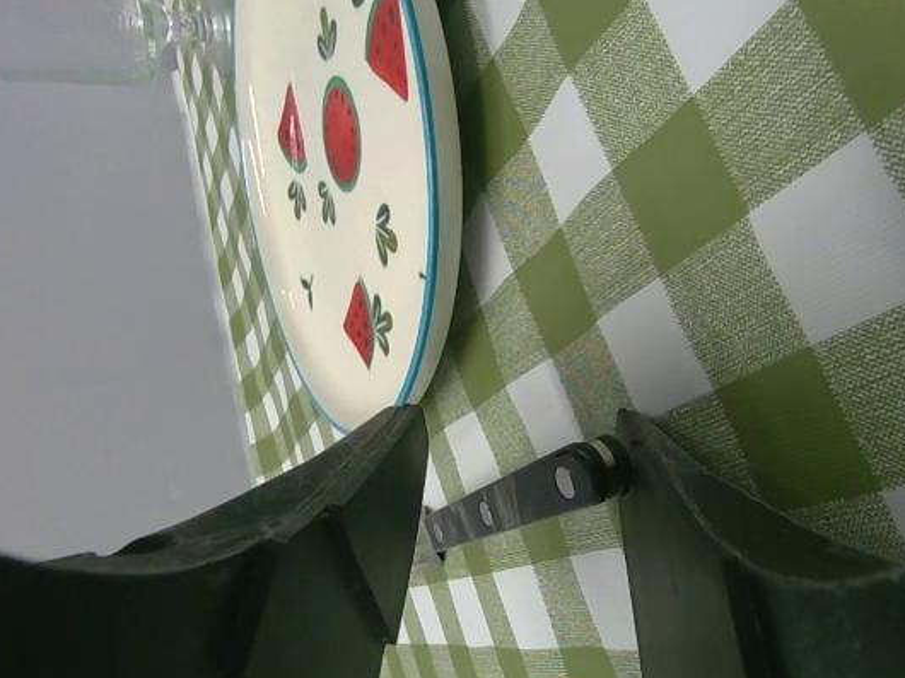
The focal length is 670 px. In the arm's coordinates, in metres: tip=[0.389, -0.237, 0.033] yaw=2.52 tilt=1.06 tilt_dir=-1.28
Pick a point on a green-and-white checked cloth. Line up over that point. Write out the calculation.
Green-and-white checked cloth: pixel (772, 161)
Going straight down, the gripper lands at: (590, 398)
Error right in the image ≈ 0.043 m
Error up in the image ≈ 0.058 m
Image right, in the arm's axes = (cos(yaw), sin(yaw)) = (cos(2.52), sin(2.52)) = (-0.813, 0.582)
Image up, in the arm's axes = (-sin(yaw), cos(yaw)) = (-0.582, -0.813)
Move = error right × image right + error up × image up = 0.043 × (-0.813, 0.582) + 0.058 × (-0.582, -0.813) = (-0.069, -0.022) m
Goal = tip + move = (0.389, -0.237) + (-0.069, -0.022) = (0.320, -0.259) m
Length of the move = √((-0.069)² + (-0.022)²) = 0.072 m
Lined up to begin with (within 0.02 m)? 0.072 ≥ 0.02, so no
